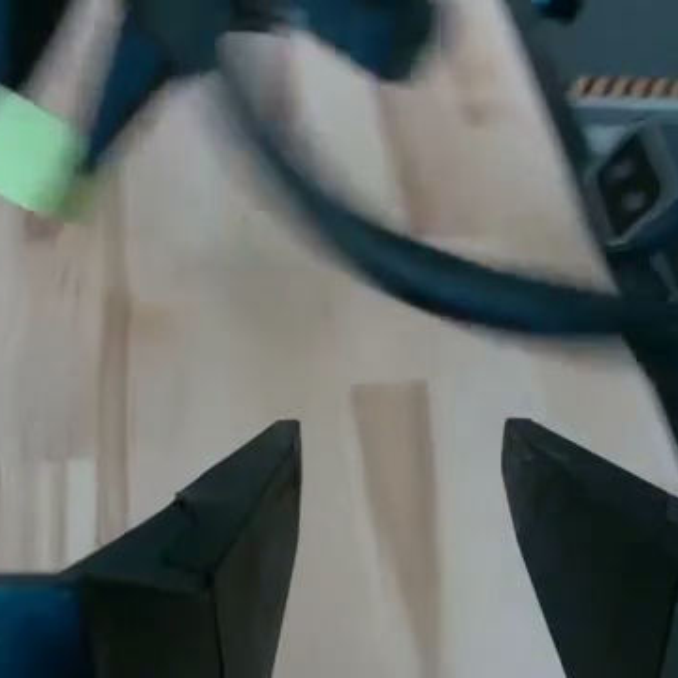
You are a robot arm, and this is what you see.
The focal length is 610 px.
<question>The yellow-green block @ (x=25, y=144), left or right of the fingertips, and how much? Use a full sentence.</question>
<answer>The side offset from the fingertips to the yellow-green block @ (x=25, y=144) works out to 10.5 cm left.</answer>
<question>Along the gripper frame's vertical axis, how far is the yellow-green block @ (x=25, y=144) from where the gripper points? Use a full sentence.</question>
<answer>For the arm to point straight at the yellow-green block @ (x=25, y=144), its up/down shift in the gripper's own frame is 5.0 cm up.</answer>
<question>If the end effector travels 11 cm straight along where it's pointed, does it stop short of the yellow-green block @ (x=25, y=144)? Write 1 for yes and 0 for no.</question>
<answer>0</answer>
